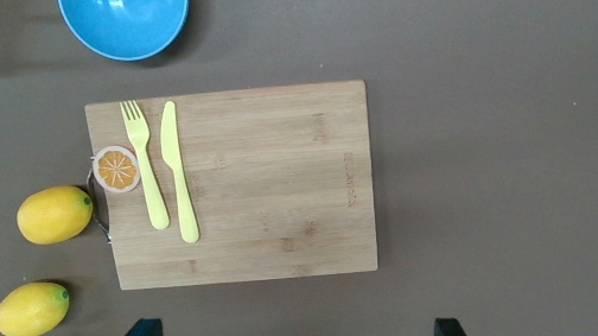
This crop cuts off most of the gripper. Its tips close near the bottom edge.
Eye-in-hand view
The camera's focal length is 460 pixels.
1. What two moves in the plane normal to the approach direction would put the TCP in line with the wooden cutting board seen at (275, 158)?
Aiming the tool tip at the wooden cutting board without moving forward requires 5.4cm left and 2.4cm up.
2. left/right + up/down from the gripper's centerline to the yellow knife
Lining up the fingers on the yellow knife means moving them 17.7cm left and 4.1cm up.
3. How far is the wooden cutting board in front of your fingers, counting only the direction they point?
Ignoring sideways offset, the wooden cutting board is ahead of the fingertips along the approach axis by 38.9cm.
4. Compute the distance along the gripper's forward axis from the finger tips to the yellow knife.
The approach-axis offset between the TCP and the yellow knife is 38.5cm.
